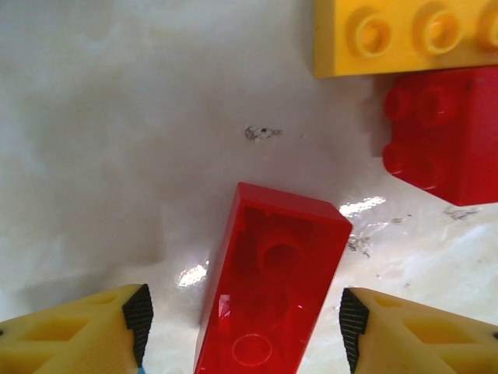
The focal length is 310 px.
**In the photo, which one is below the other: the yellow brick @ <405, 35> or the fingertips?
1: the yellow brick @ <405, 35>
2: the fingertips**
2

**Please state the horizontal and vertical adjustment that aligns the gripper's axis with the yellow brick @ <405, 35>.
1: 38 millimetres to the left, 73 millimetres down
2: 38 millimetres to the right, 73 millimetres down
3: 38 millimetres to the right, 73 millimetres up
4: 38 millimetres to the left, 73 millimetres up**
3

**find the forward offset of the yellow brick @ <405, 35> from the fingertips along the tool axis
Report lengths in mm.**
12 millimetres

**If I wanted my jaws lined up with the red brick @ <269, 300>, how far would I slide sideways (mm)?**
7 millimetres to the right

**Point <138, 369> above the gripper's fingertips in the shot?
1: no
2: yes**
1

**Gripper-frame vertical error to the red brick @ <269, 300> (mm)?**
3 millimetres up

